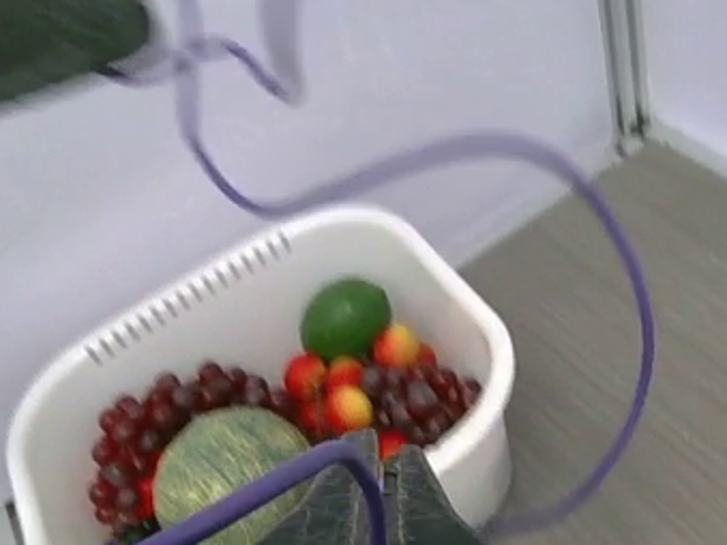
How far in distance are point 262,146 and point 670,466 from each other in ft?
1.360

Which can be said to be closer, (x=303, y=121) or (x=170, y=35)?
(x=170, y=35)

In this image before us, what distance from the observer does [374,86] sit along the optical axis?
74.8 cm

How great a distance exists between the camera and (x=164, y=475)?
0.585 meters

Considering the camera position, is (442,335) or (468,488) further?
(442,335)

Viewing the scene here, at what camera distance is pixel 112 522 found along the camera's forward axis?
625mm

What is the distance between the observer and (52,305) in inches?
27.50

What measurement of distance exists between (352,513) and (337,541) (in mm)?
11

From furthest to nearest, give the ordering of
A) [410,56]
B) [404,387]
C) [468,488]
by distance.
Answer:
[410,56]
[404,387]
[468,488]

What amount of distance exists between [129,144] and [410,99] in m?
0.253

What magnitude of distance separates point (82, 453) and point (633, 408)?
0.426m

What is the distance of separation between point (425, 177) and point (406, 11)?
0.160 m

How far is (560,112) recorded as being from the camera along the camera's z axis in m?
0.868

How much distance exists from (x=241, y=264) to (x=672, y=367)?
35.2 cm

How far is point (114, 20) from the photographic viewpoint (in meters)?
0.162

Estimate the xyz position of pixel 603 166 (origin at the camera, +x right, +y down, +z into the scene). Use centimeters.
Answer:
(24.1, -10.6, 84.7)

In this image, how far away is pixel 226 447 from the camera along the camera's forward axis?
0.577 m

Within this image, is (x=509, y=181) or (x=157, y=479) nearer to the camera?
(x=157, y=479)

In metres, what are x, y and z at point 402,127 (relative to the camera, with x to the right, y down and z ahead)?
(0.036, -0.131, 0.782)

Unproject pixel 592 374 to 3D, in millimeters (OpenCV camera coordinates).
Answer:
(186, 83, 671)

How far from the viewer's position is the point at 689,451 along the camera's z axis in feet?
1.952

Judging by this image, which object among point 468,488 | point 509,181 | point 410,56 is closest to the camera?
point 468,488

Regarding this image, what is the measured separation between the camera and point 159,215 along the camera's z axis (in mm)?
706
